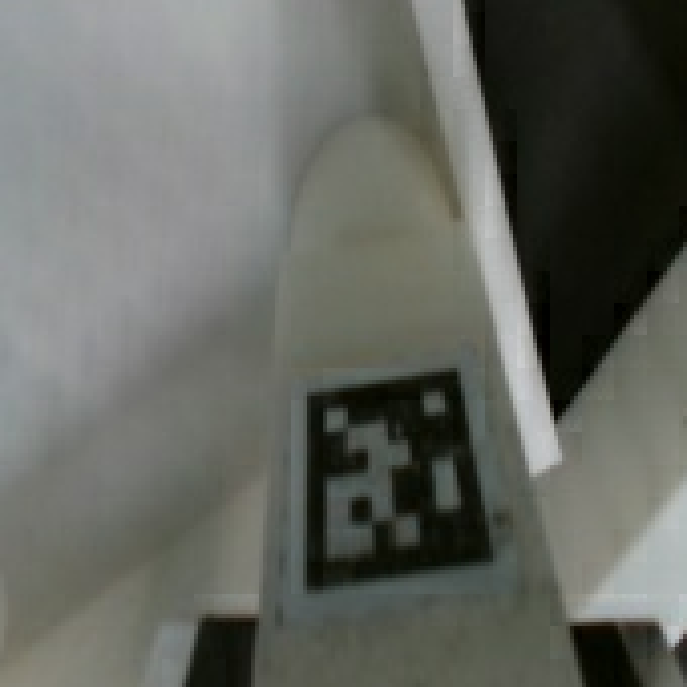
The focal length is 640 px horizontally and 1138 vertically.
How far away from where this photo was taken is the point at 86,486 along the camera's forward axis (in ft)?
0.43

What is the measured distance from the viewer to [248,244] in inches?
5.11

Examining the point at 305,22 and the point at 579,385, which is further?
the point at 579,385

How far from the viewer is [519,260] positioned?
0.13 meters

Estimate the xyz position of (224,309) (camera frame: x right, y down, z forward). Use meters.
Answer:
(-0.024, -0.004, 0.127)

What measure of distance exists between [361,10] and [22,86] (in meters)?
0.06

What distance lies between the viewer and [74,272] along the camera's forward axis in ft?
0.39

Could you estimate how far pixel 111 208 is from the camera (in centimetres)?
12.0

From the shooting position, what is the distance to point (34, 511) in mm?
132

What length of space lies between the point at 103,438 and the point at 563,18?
100 mm

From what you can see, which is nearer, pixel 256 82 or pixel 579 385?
pixel 256 82

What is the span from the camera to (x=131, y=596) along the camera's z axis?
0.442 ft

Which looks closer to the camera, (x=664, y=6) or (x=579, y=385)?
(x=664, y=6)

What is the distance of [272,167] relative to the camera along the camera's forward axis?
0.13 metres

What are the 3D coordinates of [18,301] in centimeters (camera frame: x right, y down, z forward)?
(-6.0, -0.4, 11.9)

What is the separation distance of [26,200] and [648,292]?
0.406 ft

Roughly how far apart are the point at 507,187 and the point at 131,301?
7.4cm

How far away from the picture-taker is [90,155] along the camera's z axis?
0.405 feet

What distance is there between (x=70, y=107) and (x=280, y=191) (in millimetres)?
40

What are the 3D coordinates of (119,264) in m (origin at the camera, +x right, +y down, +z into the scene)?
(-0.041, -0.008, 0.118)

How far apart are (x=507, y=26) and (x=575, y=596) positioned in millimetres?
65
